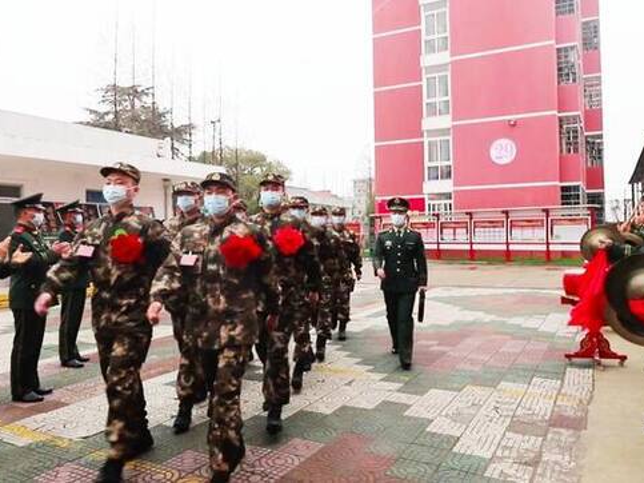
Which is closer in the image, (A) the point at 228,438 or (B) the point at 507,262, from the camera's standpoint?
(A) the point at 228,438

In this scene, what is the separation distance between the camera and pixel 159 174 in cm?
1928

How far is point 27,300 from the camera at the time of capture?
534 cm

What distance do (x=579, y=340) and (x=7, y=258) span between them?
6.85 m

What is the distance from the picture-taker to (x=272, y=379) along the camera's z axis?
4219 millimetres

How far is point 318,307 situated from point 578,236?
16.7 metres

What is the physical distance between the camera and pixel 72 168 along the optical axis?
16842 mm

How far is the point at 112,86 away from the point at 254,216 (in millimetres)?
27007

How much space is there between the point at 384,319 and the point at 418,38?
68.4ft

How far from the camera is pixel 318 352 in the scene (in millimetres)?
6471

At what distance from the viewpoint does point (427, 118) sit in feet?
82.7

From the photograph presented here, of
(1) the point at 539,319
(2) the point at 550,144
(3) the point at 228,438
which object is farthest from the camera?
(2) the point at 550,144

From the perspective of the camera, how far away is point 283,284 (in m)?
4.83

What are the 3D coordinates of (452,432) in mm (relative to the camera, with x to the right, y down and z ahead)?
(1000, 1461, 3958)

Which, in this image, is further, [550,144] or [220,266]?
[550,144]

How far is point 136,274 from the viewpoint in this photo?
12.3 feet

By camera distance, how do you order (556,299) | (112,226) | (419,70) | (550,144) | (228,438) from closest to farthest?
1. (228,438)
2. (112,226)
3. (556,299)
4. (550,144)
5. (419,70)

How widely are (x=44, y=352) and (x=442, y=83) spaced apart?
22.3m

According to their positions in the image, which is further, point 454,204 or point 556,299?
point 454,204

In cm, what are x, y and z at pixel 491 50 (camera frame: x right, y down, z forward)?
(762, -860, 2319)

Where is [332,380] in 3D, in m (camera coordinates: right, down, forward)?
(0.12, 1.46, 5.52)

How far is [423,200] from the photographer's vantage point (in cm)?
2590

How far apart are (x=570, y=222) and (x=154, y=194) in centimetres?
1583
